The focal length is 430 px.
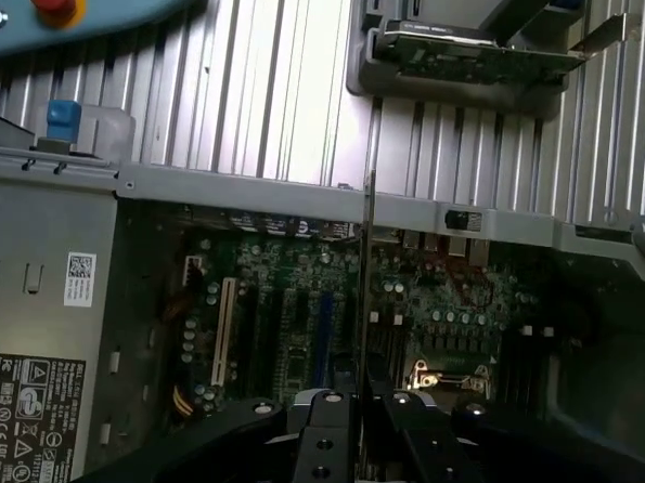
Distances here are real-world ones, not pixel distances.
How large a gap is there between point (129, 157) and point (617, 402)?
366 mm

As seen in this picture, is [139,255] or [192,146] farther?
[192,146]

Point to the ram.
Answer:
(365, 260)

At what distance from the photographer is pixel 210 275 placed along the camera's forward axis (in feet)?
1.157

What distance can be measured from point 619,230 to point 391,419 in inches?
8.74

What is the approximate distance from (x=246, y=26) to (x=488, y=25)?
0.214 m

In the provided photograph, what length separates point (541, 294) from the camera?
383 millimetres

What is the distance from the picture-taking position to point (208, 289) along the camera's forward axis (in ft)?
1.135

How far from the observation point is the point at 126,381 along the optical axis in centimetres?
24.9

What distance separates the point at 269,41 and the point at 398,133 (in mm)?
143

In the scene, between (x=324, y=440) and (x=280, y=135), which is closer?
(x=324, y=440)

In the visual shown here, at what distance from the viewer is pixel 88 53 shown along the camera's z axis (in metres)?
0.364

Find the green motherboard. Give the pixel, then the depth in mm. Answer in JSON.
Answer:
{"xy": [292, 304], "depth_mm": 360}

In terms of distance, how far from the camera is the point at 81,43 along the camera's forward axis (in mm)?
364

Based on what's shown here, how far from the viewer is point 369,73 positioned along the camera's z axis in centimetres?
36.3

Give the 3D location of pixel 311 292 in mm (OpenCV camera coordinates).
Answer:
(-9, 44, 362)

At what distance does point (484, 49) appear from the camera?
318 mm

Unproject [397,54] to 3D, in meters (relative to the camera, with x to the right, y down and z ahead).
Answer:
(0.059, -0.148, 0.338)

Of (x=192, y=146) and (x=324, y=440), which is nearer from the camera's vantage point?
(x=324, y=440)
